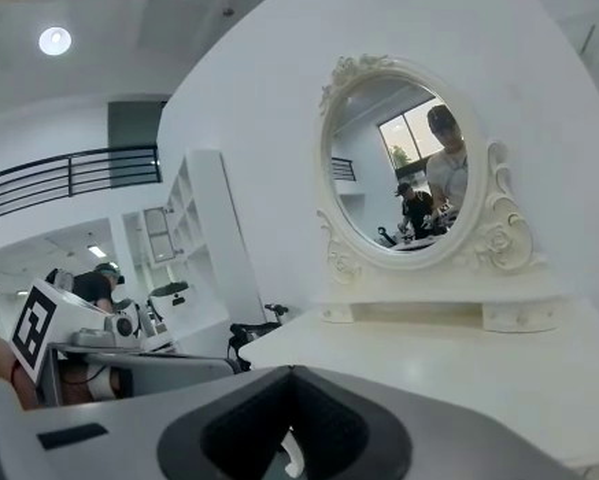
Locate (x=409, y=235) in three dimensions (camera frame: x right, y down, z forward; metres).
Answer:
(0.342, -0.021, 0.607)

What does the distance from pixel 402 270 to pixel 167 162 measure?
3.480 meters

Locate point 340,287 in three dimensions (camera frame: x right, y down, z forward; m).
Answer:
(0.164, 0.185, 0.795)

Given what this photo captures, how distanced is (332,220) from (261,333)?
67.3 cm

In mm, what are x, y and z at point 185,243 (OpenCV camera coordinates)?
(-1083, 14, 1830)

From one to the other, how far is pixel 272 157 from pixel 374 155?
0.532 metres

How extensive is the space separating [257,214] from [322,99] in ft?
2.337

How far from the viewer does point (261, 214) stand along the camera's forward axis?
3.837 feet

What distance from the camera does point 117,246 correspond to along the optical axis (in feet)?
8.525

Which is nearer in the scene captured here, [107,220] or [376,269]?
[376,269]

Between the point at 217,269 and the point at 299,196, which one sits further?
the point at 217,269

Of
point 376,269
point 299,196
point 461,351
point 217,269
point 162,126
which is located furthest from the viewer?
point 162,126

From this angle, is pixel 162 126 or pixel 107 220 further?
pixel 162 126

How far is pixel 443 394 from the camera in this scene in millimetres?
252

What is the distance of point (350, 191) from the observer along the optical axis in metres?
0.745

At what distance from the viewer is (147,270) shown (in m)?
2.848

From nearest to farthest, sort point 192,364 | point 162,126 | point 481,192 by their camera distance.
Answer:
point 192,364 < point 481,192 < point 162,126

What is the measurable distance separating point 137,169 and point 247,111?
3.343 meters

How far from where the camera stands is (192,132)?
180.5cm

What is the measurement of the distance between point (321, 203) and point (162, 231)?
188.7 cm

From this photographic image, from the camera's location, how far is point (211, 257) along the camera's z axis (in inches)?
50.13

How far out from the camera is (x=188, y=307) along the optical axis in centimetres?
240.1

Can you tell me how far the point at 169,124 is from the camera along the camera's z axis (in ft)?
8.403
